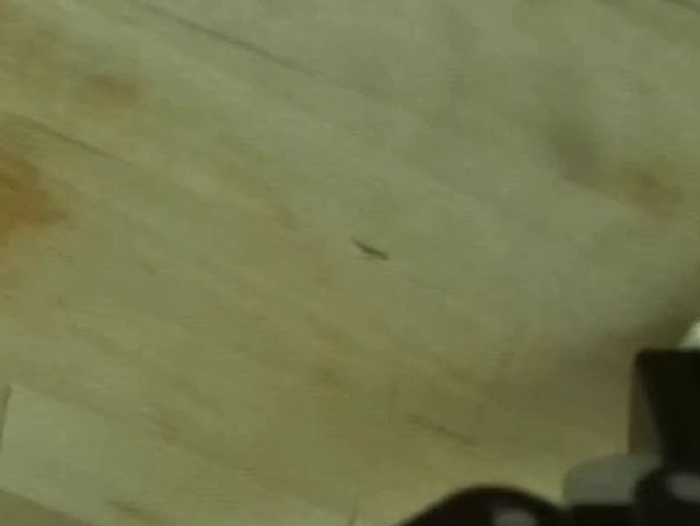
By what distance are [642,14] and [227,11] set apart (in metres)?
0.052

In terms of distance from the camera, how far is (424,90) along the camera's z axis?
16.2 cm

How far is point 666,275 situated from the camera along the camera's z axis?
166 millimetres

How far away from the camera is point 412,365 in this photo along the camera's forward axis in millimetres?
184

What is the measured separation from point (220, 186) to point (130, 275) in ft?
0.073

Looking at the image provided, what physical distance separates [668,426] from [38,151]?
0.312 feet

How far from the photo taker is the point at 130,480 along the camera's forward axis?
0.210m

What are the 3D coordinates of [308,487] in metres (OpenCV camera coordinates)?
(-0.006, 0.036, 0.201)

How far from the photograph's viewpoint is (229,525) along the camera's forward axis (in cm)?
21.0

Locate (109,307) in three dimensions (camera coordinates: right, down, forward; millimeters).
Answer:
(-35, 7, 193)

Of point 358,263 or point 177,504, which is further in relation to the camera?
point 177,504

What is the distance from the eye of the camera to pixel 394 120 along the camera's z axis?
6.50 inches

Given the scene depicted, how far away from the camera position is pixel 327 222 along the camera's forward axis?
0.575ft

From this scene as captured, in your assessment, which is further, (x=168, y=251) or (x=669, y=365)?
(x=168, y=251)

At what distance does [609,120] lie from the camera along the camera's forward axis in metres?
0.157

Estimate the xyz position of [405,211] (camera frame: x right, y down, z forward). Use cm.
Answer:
(0.8, -0.7, 17.2)

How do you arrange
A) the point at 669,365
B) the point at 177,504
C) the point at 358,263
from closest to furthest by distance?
the point at 669,365 < the point at 358,263 < the point at 177,504

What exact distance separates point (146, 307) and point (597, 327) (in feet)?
0.219

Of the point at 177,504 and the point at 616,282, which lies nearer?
the point at 616,282

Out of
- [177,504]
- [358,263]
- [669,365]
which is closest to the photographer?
[669,365]

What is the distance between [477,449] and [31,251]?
72 millimetres

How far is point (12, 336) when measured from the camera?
20.0 centimetres

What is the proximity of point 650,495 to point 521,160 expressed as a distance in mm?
54
